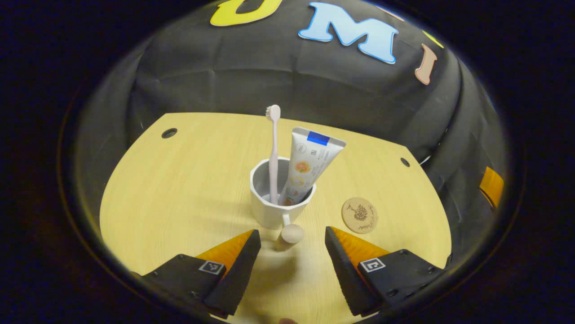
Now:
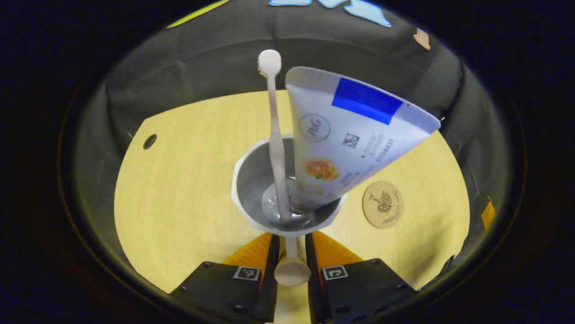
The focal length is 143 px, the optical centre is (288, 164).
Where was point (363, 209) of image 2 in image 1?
[342, 215]
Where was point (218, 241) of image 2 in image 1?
[217, 222]
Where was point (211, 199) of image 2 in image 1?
[220, 187]
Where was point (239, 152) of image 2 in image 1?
[250, 159]
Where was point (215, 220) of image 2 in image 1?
[220, 204]
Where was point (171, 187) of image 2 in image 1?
[183, 173]
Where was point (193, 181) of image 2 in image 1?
[207, 172]
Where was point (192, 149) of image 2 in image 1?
[210, 148]
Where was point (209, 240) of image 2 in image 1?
[208, 220]
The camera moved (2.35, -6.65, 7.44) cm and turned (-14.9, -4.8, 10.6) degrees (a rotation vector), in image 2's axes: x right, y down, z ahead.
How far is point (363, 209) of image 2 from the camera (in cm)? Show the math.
Same point in image 1: (342, 215)
Lens distortion: too large to triangulate
Depth ≈ 21.6 cm
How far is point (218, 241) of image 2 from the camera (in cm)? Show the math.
Same point in image 1: (217, 222)
Lens distortion: too large to triangulate
Depth ≈ 18.7 cm
